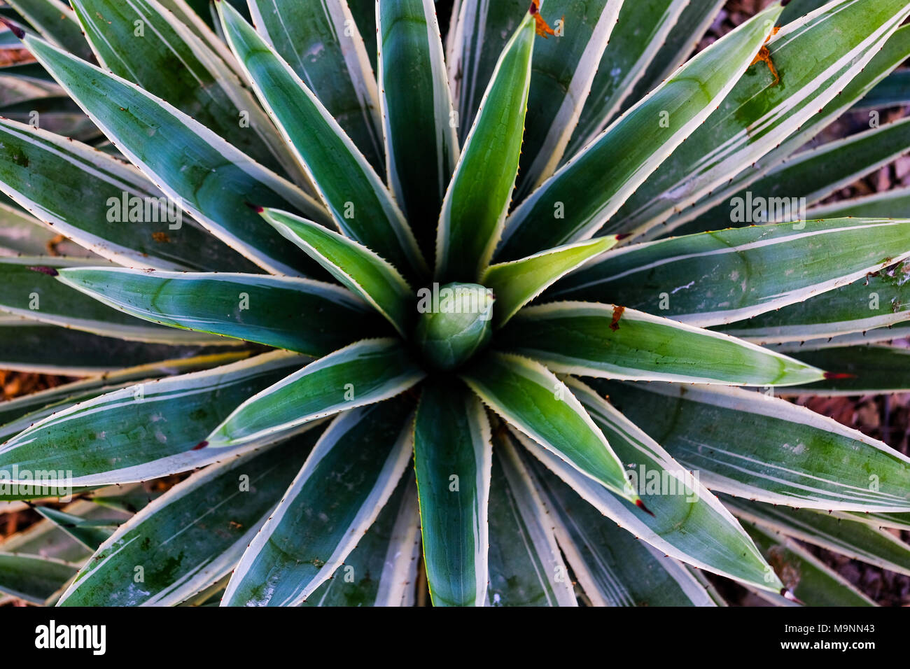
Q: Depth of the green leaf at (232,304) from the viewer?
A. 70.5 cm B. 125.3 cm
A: A.
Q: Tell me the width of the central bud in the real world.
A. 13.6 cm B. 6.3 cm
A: B.
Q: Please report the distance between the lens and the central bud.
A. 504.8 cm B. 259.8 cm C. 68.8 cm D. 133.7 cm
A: C.
